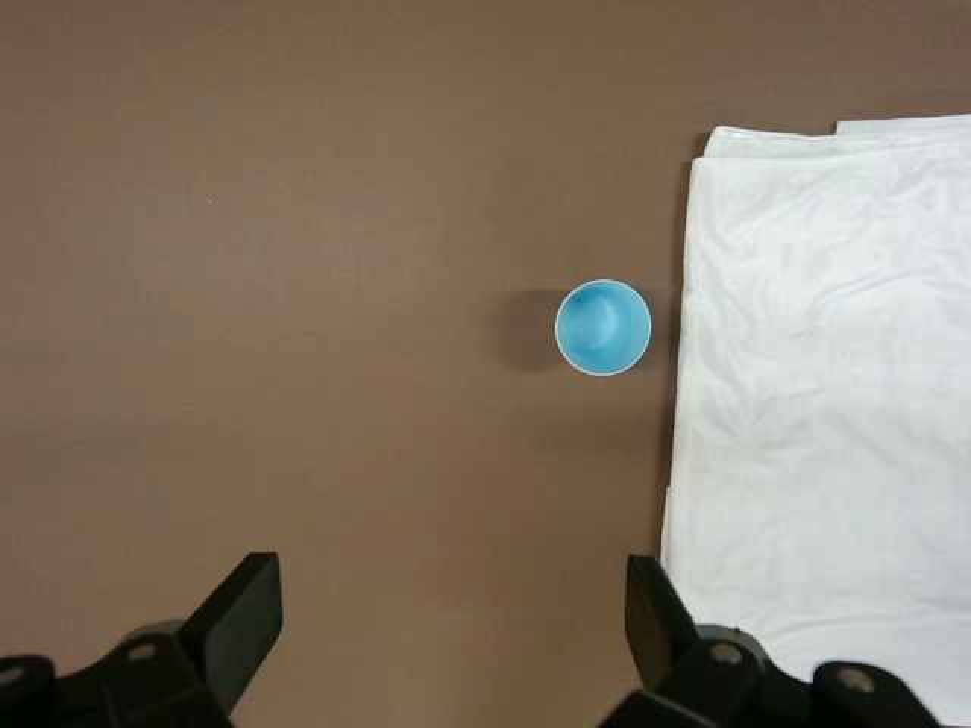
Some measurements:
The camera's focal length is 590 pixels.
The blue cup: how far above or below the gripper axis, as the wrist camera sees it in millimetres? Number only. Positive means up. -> 77
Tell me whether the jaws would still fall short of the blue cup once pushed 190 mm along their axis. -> Yes.
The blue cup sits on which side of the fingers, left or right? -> right
